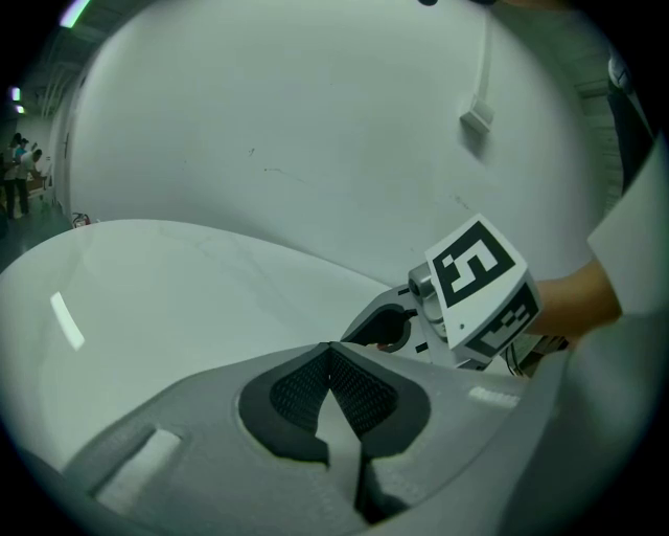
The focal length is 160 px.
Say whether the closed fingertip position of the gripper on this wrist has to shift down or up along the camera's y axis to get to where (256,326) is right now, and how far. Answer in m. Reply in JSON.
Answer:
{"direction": "down", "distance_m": 0.029}

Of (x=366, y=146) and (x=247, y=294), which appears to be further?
(x=366, y=146)

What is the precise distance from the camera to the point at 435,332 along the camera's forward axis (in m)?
0.112

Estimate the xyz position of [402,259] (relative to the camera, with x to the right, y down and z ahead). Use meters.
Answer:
(0.206, -0.022, 0.444)

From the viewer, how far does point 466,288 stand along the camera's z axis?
0.085 m

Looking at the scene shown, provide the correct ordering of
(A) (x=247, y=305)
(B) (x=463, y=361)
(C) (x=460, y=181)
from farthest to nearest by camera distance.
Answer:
1. (C) (x=460, y=181)
2. (A) (x=247, y=305)
3. (B) (x=463, y=361)

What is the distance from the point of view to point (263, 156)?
13.30 inches

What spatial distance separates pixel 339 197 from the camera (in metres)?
0.381

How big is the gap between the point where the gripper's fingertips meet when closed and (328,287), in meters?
0.246

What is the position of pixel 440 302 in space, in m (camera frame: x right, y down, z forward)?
(0.077, 0.025, 0.099)

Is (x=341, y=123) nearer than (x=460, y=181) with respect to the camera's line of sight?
Yes

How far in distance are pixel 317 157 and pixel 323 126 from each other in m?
0.083

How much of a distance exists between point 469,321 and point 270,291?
269mm

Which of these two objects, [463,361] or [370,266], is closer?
[463,361]

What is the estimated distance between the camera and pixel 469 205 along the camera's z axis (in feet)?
1.221

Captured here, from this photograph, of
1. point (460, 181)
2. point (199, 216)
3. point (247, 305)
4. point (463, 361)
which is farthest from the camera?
point (199, 216)

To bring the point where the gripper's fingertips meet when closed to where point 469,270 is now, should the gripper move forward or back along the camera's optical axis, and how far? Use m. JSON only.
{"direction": "back", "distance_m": 0.022}

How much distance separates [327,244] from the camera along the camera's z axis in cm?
43.1

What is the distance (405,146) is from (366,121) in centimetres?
11.4

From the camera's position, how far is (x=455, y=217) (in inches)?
15.31

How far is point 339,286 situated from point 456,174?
1.490 ft

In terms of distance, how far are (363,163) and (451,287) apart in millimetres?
367

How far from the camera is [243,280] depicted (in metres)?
0.254

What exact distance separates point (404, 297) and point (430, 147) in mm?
420

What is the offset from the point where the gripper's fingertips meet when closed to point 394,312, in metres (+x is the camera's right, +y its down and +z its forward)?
(0.060, -0.002, 0.055)

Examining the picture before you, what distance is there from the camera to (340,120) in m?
0.304

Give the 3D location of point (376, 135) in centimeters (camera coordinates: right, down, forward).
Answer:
(10.7, -32.3, 31.6)
